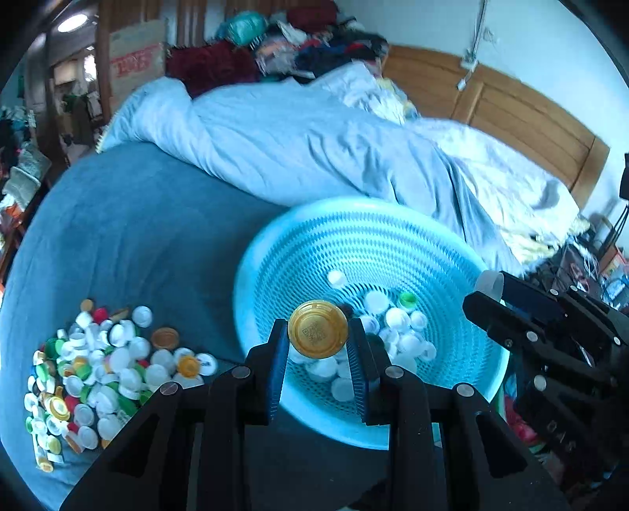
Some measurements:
| the spot at pixel 174,267 distance to camera | 37.4 cm. |
| further back: the dark blue bedspread near 138,236 or the pale blue duvet near 315,137 | The pale blue duvet. |
| farther one between the spot at pixel 254,458 and the light blue perforated basket near 299,232 | The light blue perforated basket near 299,232. |
| the gold bottle cap near 317,334 depth estimate | 11.3 cm. |
| estimated depth of the spot at pixel 366,402 | 6.9 cm. |
| which farther the spot at pixel 292,453 vs the spot at pixel 399,100 | The spot at pixel 399,100. |
| depth at the spot at pixel 156,206 | 48.2 cm. |
| d(the light blue perforated basket near 299,232, the dark blue bedspread near 138,236) | 36.2 cm. |
